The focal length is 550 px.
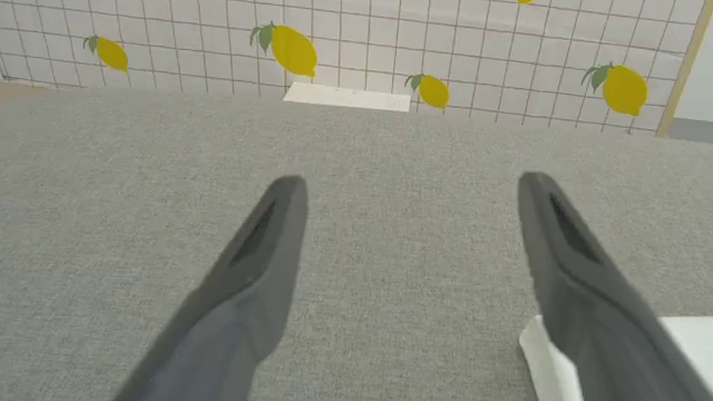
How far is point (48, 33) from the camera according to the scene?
3.339 feet

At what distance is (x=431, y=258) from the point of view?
0.31 metres

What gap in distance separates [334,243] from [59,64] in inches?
37.81

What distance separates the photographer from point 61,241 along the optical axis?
12.70 inches

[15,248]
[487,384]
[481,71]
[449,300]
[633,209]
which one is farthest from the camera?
[481,71]

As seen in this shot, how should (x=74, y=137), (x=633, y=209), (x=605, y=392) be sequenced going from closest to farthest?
(x=605, y=392)
(x=633, y=209)
(x=74, y=137)

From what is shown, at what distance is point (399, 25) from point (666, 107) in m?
0.50

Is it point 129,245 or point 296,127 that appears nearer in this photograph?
point 129,245

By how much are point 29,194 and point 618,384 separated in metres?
0.38

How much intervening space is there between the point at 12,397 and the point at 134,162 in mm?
185

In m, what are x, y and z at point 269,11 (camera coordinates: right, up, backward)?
(-0.152, 0.328, -0.933)

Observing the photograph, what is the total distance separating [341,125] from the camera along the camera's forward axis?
0.44 meters

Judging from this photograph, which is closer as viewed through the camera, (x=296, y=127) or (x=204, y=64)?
(x=296, y=127)

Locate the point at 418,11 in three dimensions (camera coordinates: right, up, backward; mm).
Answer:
(103, 320, -896)

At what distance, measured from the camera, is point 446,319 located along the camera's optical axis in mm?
279

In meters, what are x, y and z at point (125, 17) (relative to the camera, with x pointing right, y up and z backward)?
(-0.413, 0.329, -0.976)

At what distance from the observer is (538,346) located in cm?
26.0

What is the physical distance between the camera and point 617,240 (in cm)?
32.7

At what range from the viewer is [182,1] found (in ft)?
3.10

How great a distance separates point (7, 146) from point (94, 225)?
140mm

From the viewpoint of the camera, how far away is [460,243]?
1.060 ft

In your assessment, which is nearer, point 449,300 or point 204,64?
point 449,300

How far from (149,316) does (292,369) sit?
0.08m
